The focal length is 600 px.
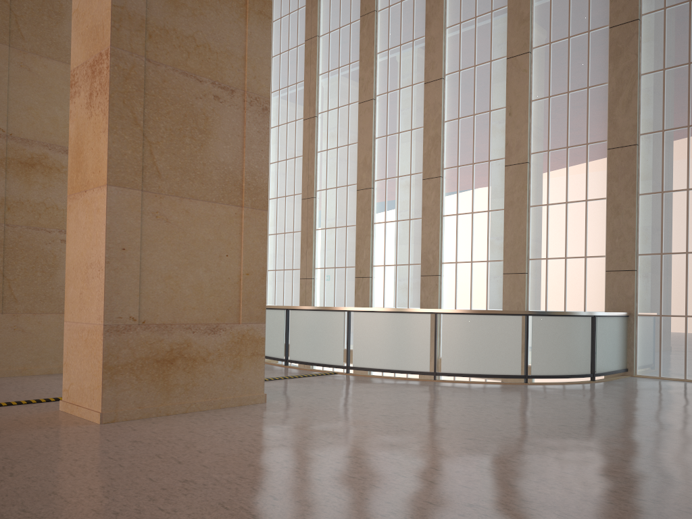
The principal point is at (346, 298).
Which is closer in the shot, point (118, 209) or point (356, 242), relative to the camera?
point (118, 209)

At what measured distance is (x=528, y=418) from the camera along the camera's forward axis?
32.4ft

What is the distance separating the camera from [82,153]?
947cm

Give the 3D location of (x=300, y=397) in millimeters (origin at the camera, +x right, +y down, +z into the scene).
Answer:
(-888, 1926, 11636)

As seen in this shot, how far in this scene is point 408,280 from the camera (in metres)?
22.2

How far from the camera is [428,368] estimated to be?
48.5 ft

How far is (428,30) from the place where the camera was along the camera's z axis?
21.7m

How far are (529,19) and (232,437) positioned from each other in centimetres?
1693

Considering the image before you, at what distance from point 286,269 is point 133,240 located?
17951 mm

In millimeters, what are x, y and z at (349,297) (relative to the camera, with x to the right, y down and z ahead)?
(124, -42, 24375)

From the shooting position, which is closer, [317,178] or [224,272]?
[224,272]

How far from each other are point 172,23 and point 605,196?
12.9 meters

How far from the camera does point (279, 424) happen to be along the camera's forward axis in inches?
354

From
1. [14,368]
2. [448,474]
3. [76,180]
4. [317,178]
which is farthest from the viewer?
[317,178]

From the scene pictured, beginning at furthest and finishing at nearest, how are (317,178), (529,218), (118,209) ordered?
(317,178)
(529,218)
(118,209)

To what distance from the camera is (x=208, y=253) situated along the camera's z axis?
33.2ft

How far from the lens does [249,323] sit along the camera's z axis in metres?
10.7

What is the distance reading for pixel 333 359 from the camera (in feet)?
52.7

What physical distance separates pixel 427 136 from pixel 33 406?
16.1 m

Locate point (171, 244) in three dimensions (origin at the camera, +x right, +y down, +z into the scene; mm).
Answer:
(-2811, -875, 9622)

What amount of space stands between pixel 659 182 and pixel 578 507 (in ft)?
44.6

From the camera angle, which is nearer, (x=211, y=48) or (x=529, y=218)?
(x=211, y=48)

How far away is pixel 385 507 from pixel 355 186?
65.4 feet
